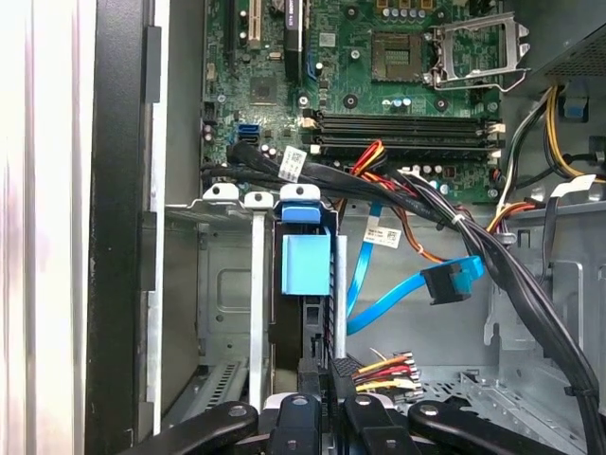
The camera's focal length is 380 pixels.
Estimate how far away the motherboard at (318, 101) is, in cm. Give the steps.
True size ≈ 24.3 cm
Edge pixels: (203, 101), (499, 101)
Size in pixels = 499 - 203 = 296 px
Distance = focal length · true size / size in pixels = 380 · 24.3 / 296 = 31.2 cm
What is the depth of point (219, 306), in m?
0.314
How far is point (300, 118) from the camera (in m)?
0.306
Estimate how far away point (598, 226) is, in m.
0.207
